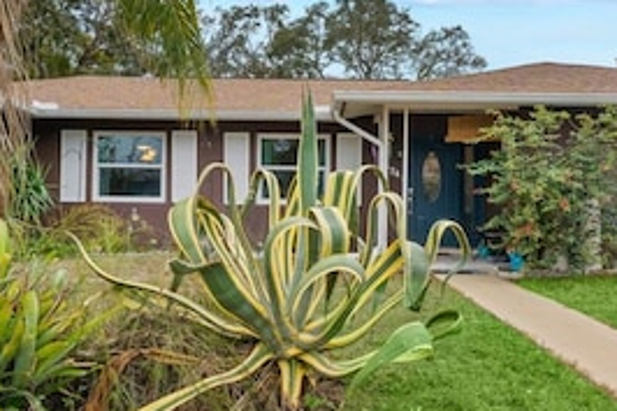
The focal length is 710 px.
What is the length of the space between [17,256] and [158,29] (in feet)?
7.61

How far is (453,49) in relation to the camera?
4111 cm

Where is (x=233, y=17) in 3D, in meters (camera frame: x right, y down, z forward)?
(-4.09, -10.16, 38.87)

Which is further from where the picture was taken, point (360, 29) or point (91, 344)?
point (360, 29)

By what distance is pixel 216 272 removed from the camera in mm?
3059

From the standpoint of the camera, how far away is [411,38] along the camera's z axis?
4029 cm

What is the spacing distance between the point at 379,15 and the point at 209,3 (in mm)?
34917

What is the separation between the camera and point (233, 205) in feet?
11.9

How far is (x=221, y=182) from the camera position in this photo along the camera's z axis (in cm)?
1394

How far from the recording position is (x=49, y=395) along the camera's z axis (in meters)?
3.36

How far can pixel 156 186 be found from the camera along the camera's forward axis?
14.0 m

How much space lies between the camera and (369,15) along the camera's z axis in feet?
129

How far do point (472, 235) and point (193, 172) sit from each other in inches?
216

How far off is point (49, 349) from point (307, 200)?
5.35 feet

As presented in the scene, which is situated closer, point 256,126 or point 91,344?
point 91,344

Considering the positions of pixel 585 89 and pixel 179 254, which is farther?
pixel 585 89

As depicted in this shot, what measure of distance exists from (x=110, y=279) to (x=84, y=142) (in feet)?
35.9

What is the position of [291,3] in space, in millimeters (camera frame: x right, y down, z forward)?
(-954, -11073, 39465)

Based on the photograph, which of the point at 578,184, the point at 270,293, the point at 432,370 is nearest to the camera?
the point at 270,293

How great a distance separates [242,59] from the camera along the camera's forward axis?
127 feet

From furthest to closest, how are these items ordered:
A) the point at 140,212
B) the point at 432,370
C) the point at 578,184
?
1. the point at 140,212
2. the point at 578,184
3. the point at 432,370

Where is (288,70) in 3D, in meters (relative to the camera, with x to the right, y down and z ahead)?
(-1.04, -7.10, 37.87)

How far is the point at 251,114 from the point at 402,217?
32.4 feet
